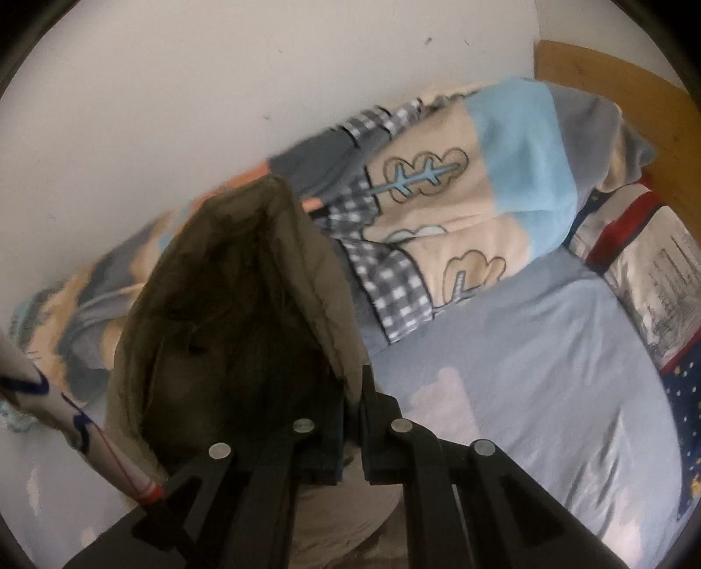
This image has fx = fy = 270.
- camera range to point <352, 355>: 0.110 m
- camera range to point <409, 189>: 0.281 m
- camera range to point <575, 351>: 0.232 m
